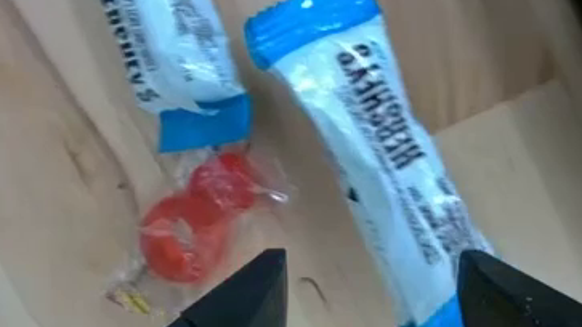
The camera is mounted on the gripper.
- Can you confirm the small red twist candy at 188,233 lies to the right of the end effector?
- no
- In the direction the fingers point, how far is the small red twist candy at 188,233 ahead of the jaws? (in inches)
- 1.6 inches
